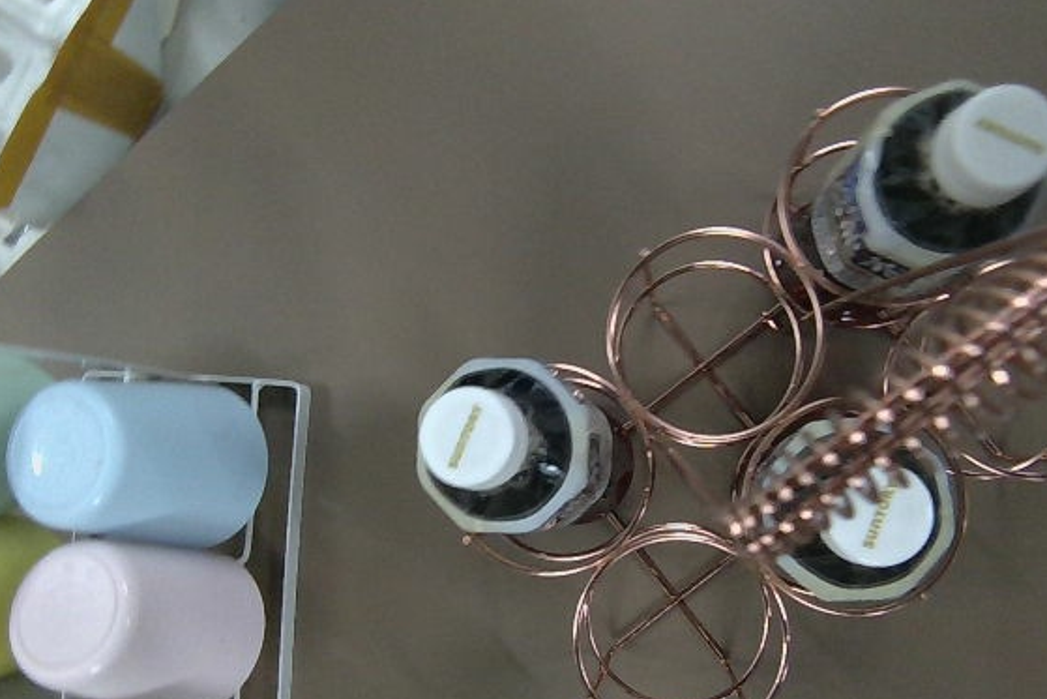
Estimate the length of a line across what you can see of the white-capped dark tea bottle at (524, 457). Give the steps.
Actual span ≈ 6.4 cm
Opposite edges: (524, 360), (524, 533)
Apparent span = 533 - 360 = 173 px
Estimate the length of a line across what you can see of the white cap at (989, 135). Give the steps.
Actual span ≈ 3.2 cm
Opposite edges: (967, 102), (1025, 189)
Apparent span = sqrt((1025 - 967)^2 + (189 - 102)^2) = 105 px
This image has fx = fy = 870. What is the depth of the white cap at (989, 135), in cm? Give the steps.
Distance from the camera = focal length * actual span / apparent span = 870 * 3.2 / 105 = 26.5 cm
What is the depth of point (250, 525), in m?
0.46
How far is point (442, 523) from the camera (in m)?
0.47
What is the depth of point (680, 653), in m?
0.45
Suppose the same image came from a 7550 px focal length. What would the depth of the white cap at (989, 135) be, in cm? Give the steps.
Distance from the camera = focal length * actual span / apparent span = 7550 * 3.2 / 105 = 230.1 cm
